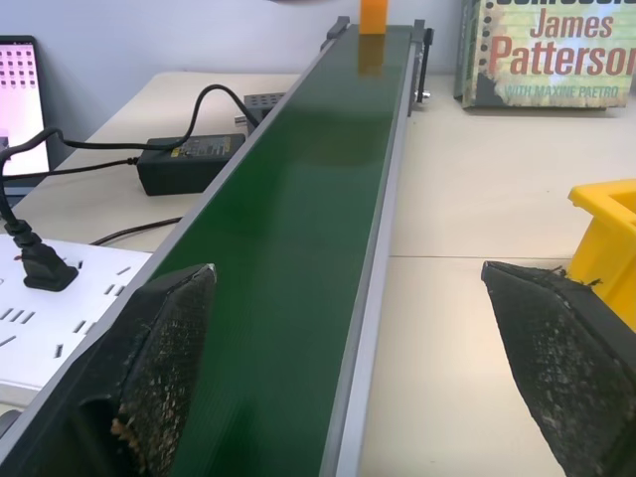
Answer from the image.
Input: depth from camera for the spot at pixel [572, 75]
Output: 43.1 cm, roughly.
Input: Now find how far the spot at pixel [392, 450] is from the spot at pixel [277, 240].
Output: Close to 10.3 cm.
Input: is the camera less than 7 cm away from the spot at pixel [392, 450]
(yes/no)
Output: no
